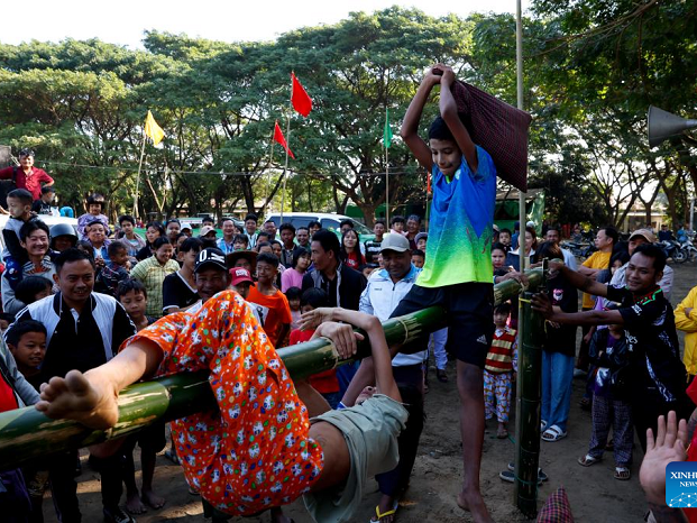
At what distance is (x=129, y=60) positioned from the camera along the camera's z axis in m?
22.4

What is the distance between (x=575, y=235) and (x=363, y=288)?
2390cm

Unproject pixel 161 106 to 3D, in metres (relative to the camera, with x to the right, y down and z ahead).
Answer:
(-7.95, -6.59, 21.98)

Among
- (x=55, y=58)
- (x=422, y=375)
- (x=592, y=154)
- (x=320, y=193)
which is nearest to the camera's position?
(x=422, y=375)

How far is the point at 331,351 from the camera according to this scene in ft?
5.54

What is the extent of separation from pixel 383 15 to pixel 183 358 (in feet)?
74.5

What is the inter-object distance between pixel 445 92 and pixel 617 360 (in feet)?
8.64

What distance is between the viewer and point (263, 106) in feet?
71.0

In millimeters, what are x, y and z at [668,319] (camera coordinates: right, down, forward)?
(2135, 386, 3555)

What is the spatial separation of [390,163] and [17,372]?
22.5 metres

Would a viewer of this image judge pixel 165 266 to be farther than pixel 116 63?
No

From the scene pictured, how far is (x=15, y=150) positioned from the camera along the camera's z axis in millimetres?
20032

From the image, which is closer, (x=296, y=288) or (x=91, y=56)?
(x=296, y=288)

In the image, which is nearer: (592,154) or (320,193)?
(592,154)

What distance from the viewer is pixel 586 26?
7896 millimetres

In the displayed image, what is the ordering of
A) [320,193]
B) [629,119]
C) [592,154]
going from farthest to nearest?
[320,193], [592,154], [629,119]

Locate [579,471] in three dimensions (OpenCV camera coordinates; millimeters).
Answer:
(1808, 1647, 4148)

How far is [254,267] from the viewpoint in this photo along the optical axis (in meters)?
4.67

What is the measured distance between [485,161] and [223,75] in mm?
22184

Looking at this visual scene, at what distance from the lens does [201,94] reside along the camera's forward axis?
2192 cm

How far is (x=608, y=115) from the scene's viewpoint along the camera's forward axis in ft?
55.8

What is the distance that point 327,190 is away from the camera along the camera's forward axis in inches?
1298

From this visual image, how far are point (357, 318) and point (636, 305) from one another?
2.47 meters
